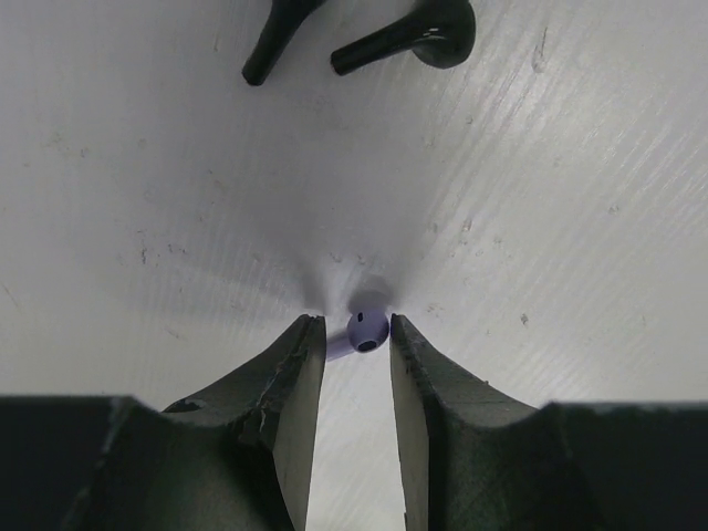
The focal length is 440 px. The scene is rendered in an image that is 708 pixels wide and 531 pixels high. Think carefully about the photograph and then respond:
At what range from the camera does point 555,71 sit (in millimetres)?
105

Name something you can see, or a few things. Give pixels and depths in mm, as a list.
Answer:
- lavender earbud (367, 328): 149 mm

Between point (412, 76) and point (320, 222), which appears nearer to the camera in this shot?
point (412, 76)

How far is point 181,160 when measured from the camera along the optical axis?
11.9 centimetres

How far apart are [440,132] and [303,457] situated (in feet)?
0.293

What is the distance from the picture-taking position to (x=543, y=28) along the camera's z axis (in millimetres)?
99

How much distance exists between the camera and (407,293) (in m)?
0.148

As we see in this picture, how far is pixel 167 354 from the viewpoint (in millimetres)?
168

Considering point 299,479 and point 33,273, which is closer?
point 299,479

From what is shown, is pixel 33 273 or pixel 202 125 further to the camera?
pixel 33 273

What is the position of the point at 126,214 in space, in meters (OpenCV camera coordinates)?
(-0.069, -0.017, 0.130)

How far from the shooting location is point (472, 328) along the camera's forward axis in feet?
0.520

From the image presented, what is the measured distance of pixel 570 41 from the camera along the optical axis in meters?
0.100

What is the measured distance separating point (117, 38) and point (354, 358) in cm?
12.5

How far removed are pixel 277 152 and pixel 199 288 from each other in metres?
0.058

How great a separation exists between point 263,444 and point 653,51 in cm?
12.0

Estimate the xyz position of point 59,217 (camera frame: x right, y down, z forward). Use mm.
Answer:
(-90, -16, 131)

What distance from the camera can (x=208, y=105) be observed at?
4.33 inches
